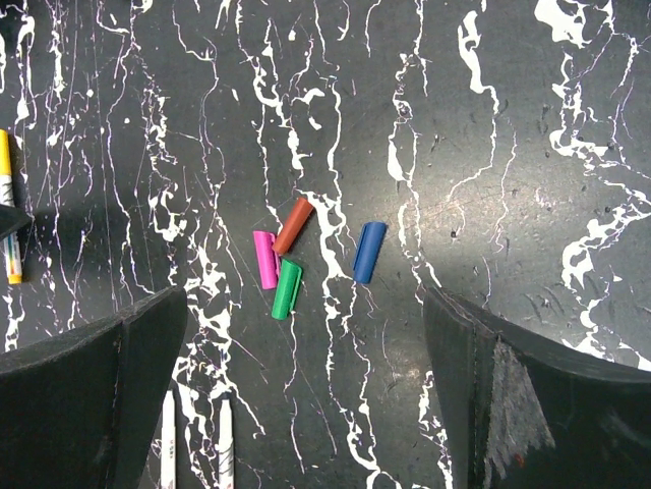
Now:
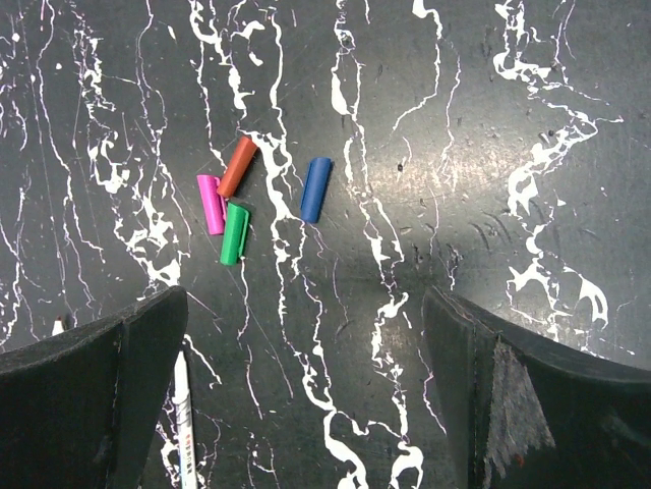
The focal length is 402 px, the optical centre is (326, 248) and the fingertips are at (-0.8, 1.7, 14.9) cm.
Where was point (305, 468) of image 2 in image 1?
out of view
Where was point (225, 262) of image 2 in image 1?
[276, 316]
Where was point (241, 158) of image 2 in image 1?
[297, 218]
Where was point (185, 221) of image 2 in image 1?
[238, 272]
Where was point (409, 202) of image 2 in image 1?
[461, 269]
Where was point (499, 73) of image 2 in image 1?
[556, 150]
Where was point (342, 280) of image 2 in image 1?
[391, 341]
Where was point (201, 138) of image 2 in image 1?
[258, 194]
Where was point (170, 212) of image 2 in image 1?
[223, 263]
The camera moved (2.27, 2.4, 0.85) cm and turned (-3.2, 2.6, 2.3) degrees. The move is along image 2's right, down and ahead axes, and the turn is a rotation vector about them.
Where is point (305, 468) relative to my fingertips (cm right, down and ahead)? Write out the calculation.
In image 1: out of view, so can't triangulate
Estimated depth ≈ 27.7 cm
Right of the camera = (x − centre x) × depth / focal length = (305 − 326) × 27.7 / 402 = -1.4 cm
Down from the camera = (y − centre y) × depth / focal length = (468 − 248) × 27.7 / 402 = 15.2 cm
Offset = (right, down, depth) − fingertips = (-1.4, 15.2, 27.7) − (-0.8, 1.7, 14.9) = (-0.6, 13.5, 12.8) cm
Would closing now pinch that exact spot? no
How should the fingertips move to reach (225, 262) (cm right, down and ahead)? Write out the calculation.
In image 1: (276, 316)
Lens distortion: small
Corrected for the turn = (276, 316) rotated by (3.2, -2.6, -2.3) degrees = (260, 296)
Disparity in x = 260 − 225 = 35 px
Pixels from centre = 260 − 326 = -66 px
Depth = (focal length × move right − pixels from centre × move ahead) / disparity = (402 × 2.27 − (-66) × 0.85) / 35 = (912.54 − (-56.1)) / 35 = 968.64 / 35 = 27.7 cm
Right of the camera = (x − centre x) × depth / focal length = (225 − 326) × 27.7 / 402 = -7.0 cm
Down from the camera = (y − centre y) × depth / focal length = (262 − 248) × 27.7 / 402 = 1.0 cm
Offset = (right, down, depth) − fingertips = (-7.0, 1.0, 27.7) − (-0.8, 1.7, 14.9) = (-6.2, -0.7, 12.8) cm
Would closing now pinch that exact spot? no
